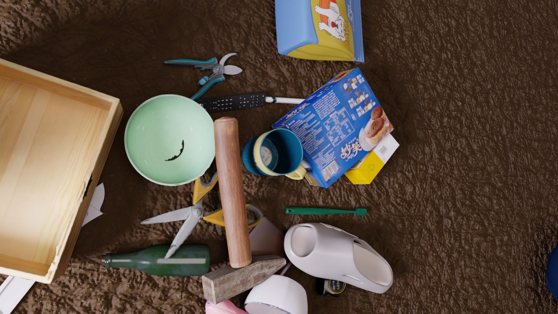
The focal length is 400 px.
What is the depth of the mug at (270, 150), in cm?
74.5
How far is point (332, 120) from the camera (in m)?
0.777
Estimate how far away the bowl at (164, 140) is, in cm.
68.4
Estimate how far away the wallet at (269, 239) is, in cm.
77.7
